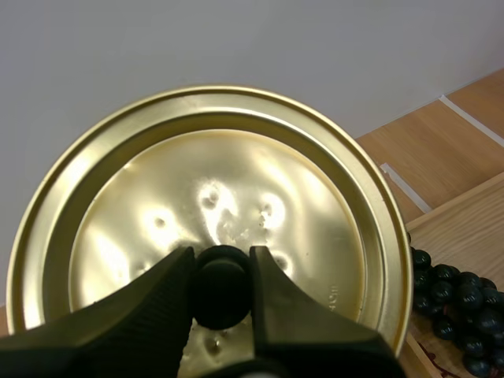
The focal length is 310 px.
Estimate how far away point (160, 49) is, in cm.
22.6
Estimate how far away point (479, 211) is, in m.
0.363
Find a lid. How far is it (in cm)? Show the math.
Position in the image: (200, 167)
Edges: (30, 203), (402, 225)
Span in pixels = sqrt((402 - 30)**2 + (225 - 203)**2) = 373 px
Physical span ~ 17.2 cm
Distance = focal length * physical span / span in pixels = 310 * 17.2 / 373 = 14.3 cm
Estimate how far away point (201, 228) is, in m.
0.149
